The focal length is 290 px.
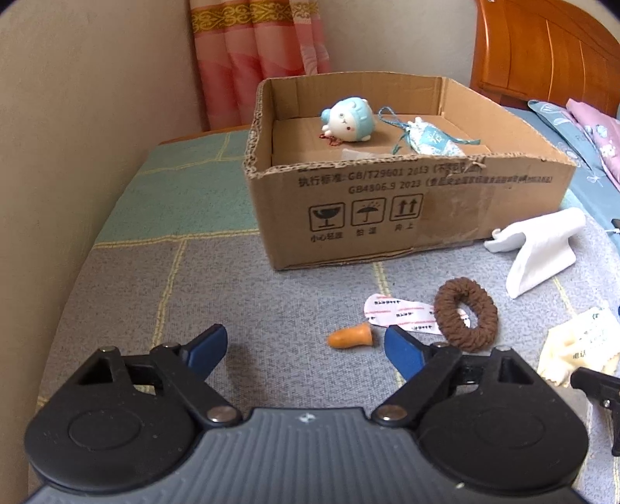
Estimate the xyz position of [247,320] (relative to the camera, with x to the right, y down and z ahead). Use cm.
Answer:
(-3.6, 3.6, 16.7)

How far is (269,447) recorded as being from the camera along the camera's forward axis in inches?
1.92

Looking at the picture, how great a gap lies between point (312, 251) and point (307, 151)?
13.7 centimetres

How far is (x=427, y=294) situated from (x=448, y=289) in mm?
16

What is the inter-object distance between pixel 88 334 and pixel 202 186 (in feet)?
0.57

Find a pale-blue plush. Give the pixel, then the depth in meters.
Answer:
(349, 121), 0.249 meters

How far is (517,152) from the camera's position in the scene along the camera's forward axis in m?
0.21

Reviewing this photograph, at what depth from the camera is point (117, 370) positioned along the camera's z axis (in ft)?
0.23

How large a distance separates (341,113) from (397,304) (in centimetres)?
18.7

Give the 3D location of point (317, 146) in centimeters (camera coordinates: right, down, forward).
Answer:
(1.1, -11.4, 27.4)

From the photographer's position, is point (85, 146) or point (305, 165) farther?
point (85, 146)

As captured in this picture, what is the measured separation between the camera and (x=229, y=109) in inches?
23.44

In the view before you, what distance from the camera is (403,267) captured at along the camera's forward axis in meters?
0.19

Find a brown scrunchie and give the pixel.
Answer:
(466, 315)

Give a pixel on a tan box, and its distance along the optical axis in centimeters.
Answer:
[407, 209], 16.1 centimeters

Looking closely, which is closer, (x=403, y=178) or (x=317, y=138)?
(x=403, y=178)

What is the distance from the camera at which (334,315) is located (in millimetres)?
166

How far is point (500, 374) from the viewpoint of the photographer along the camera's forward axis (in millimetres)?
70

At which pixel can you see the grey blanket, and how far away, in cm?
(233, 295), 18.0 cm

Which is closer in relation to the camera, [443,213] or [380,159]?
[380,159]

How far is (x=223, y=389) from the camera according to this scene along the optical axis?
0.456 ft
